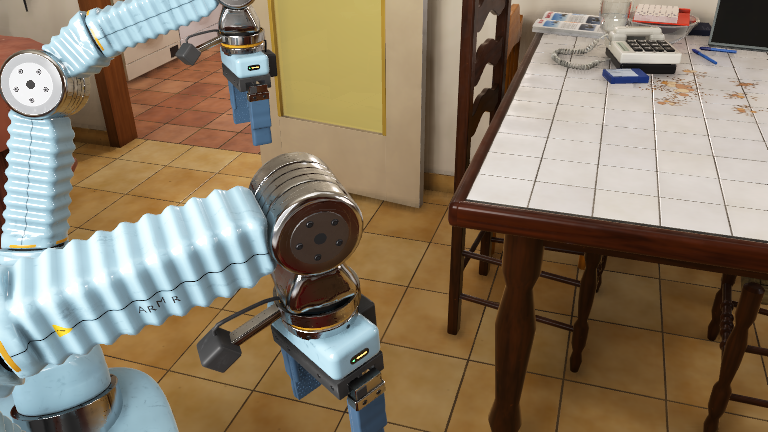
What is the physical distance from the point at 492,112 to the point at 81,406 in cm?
142.8

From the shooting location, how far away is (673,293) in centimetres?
224.2

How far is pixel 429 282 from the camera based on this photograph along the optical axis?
2310 millimetres

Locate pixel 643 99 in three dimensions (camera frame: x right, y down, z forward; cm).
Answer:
(63.8, -28.6, 166.3)

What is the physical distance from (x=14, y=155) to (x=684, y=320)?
190.8 cm

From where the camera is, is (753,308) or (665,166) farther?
(753,308)

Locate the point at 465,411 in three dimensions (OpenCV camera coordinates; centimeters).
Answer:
(21.6, 51.7, 179.1)

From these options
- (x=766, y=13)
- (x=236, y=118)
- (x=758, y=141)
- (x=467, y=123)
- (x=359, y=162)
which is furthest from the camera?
(x=359, y=162)

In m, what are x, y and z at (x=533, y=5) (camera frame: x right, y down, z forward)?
(0.537, -0.757, 2.433)

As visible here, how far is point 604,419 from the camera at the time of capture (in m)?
1.762

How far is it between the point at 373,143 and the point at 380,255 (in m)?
0.502

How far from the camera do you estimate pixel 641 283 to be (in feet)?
7.525

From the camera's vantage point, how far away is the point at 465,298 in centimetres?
199.2

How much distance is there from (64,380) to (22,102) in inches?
16.25

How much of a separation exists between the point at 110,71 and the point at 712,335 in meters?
2.762

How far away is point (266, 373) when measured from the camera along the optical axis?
1925mm

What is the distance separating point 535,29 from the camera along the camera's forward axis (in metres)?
2.235

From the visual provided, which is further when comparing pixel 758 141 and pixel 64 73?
pixel 758 141

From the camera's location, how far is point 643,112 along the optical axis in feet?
5.203

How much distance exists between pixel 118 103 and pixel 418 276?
1853 millimetres

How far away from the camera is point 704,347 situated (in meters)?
2.005

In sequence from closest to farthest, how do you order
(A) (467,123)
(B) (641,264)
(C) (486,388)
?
(A) (467,123)
(C) (486,388)
(B) (641,264)

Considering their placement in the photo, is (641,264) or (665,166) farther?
(641,264)
